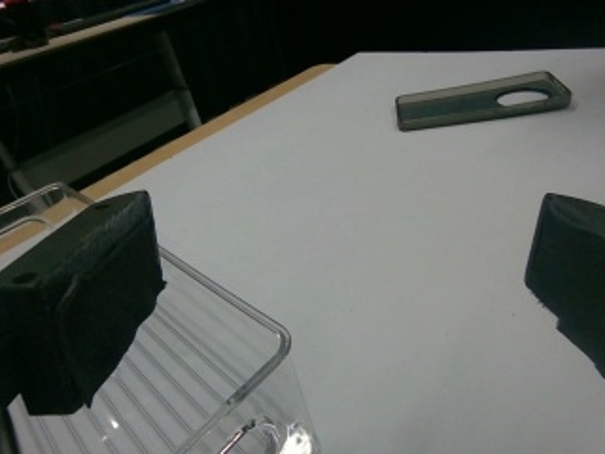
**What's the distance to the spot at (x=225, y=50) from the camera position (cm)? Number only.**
243.5

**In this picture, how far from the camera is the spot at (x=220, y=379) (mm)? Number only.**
225

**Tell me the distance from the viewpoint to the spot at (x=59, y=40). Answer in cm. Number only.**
126.0

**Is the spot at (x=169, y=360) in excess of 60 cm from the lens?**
no

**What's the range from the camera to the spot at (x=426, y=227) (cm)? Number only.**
29.4

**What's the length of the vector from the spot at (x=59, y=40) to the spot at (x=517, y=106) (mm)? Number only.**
1359

